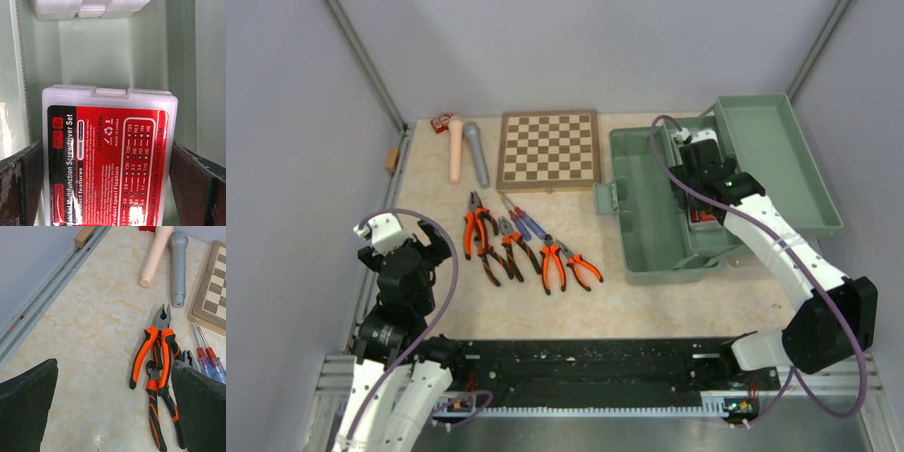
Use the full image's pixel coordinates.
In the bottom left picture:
Q1. Distance of the screwdrivers at (218,367) from the lens (cm)?
A1. 40.3

Q2. Distance of pixel (160,254) from the lens (cm)?
A2. 52.1

Q3. Distance of the orange-handled pliers at (159,351) from the lens (cm)?
A3. 39.1

Q4. Distance of pixel (131,440) from the lens (cm)?
A4. 34.0

Q5. Distance of pixel (84,326) from the lens (cm)?
A5. 42.6

Q6. Distance of pixel (167,374) from the lens (cm)?
A6. 35.9

Q7. How far off is pixel (35,340) from whoever took this picture (cm)?
A7. 39.9

Q8. Taking 30cm as the threshold, is pixel (224,263) beyond it from the camera? (yes/no)
A8. yes

